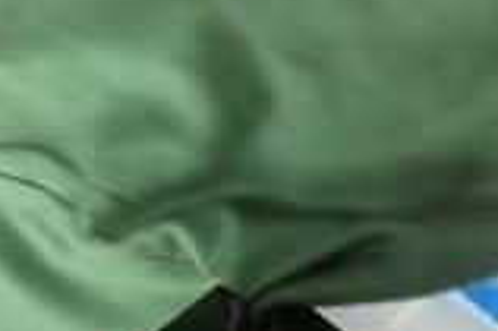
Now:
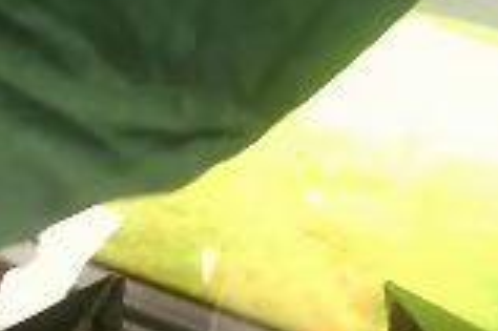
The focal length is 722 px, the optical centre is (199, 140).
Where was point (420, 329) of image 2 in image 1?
on the gripper
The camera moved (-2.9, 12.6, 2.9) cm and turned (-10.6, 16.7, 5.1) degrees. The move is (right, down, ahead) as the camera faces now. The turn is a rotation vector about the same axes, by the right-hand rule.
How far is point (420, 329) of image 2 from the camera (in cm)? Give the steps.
Match in image 1: it moves with the camera, so can't triangulate
Depth ≈ 15.9 cm
